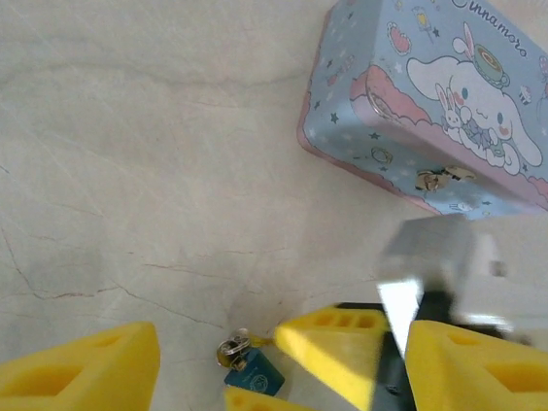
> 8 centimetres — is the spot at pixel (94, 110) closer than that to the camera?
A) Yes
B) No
B
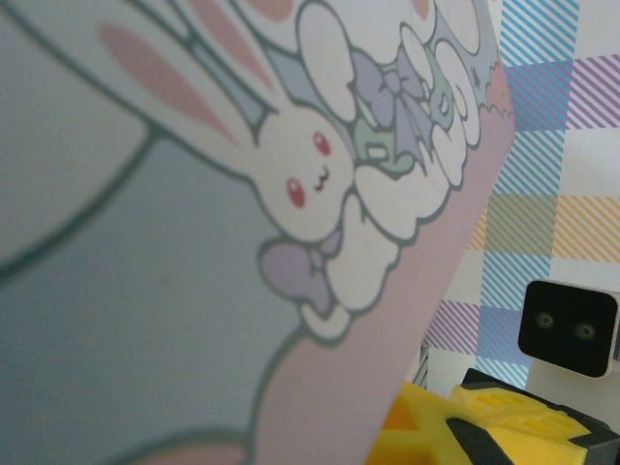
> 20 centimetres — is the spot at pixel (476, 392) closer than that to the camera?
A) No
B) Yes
B
